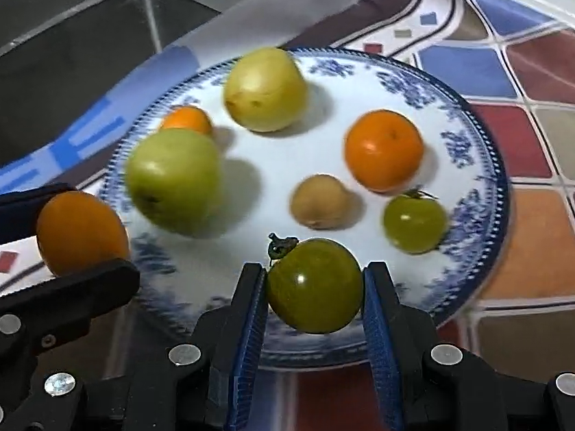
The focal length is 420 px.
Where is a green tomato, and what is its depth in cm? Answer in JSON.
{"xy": [315, 284], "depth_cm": 10.7}
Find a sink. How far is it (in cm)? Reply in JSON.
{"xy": [48, 33], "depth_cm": 43.4}
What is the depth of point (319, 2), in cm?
33.7
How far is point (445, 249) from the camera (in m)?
0.184
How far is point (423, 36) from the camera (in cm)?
33.3
